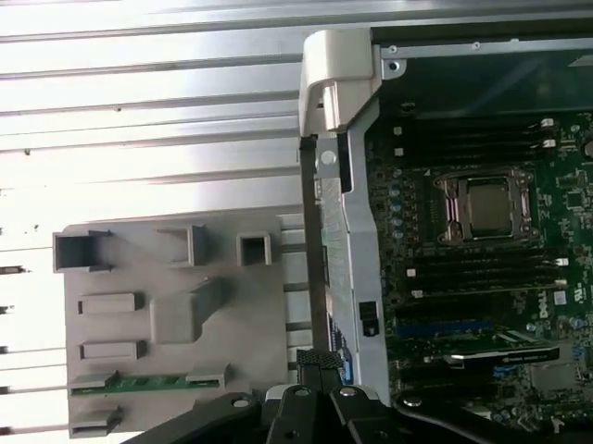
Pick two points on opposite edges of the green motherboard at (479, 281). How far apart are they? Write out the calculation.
Physical span ~ 28.3 cm
Opposite edges: (479, 118), (479, 406)
Span in the image = 406 - 118 = 288 px
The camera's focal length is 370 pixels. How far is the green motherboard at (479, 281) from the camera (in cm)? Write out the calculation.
Depth = focal length * physical span / span in the image = 370 * 28.3 / 288 = 36.4 cm
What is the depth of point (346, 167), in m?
0.225
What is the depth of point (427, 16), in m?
0.385
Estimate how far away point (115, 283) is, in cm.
36.1
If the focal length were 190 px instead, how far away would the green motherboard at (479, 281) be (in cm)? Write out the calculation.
Depth = focal length * physical span / span in the image = 190 * 28.3 / 288 = 18.7 cm
